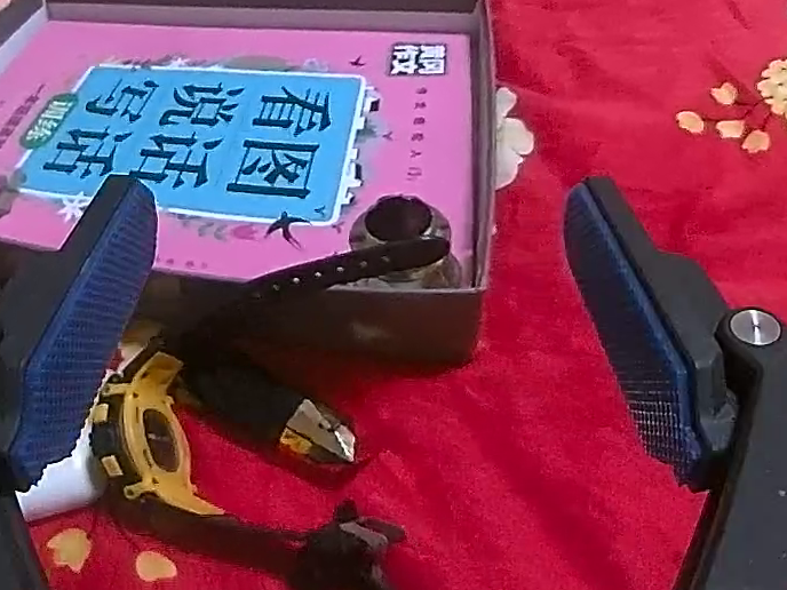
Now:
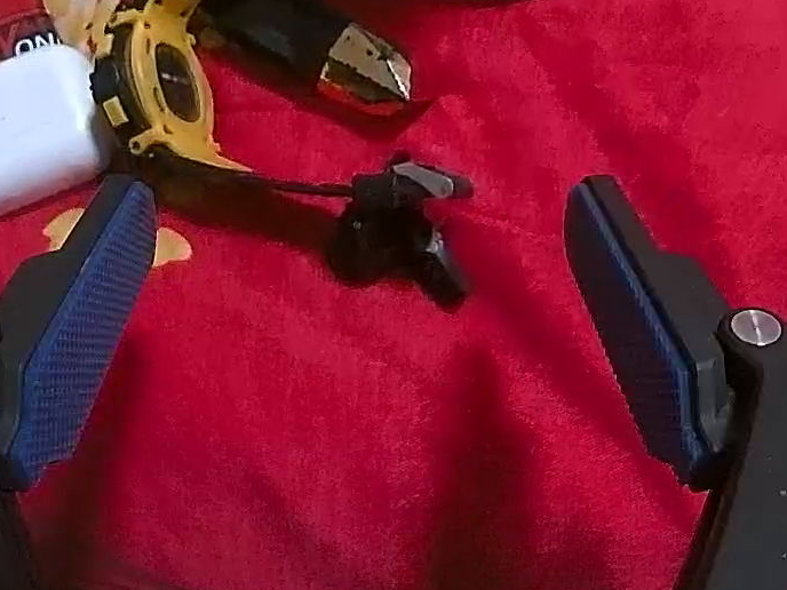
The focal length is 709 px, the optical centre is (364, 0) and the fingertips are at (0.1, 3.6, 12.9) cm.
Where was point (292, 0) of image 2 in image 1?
[255, 371]
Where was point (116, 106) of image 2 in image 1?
[112, 462]
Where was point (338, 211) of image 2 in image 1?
[297, 545]
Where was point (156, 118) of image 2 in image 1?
[146, 472]
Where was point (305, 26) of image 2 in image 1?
[267, 394]
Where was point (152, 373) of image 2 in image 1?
out of view
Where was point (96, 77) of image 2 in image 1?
[94, 436]
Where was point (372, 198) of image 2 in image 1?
[324, 547]
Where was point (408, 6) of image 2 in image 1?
[354, 377]
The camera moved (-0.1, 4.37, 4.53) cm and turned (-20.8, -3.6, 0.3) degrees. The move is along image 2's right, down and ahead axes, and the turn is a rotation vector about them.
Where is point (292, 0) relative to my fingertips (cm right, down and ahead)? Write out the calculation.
Match in image 1: (255, 371)
Lens distortion: too large to triangulate
Estimated depth ≈ 20.3 cm
Right of the camera = (x − centre x) × depth ÷ focal length = (292 − 364) × 20.3 ÷ 709 = -2.1 cm
Down from the camera = (y − centre y) × depth ÷ focal length = (0 − 0) × 20.3 ÷ 709 = 0.0 cm
From the fingertips = (right, down, depth) − fingertips = (-2.1, 0.0, 20.3) − (0.1, 3.6, 12.9) = (-2.2, -3.6, 7.4) cm
If I closed now, would that point be between the fingertips? no
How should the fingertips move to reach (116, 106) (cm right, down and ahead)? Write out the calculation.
Match in image 1: (112, 462)
Lens distortion: too large to triangulate
Estimated depth ≈ 17.0 cm
Right of the camera ≈ -6.3 cm
Down from the camera ≈ 2.7 cm
From the fingertips = (right, down, depth) − fingertips = (-6.3, 2.7, 17.0) − (0.1, 3.6, 12.9) = (-6.4, -0.9, 4.1) cm
If I closed now, would that point be between the fingertips? no
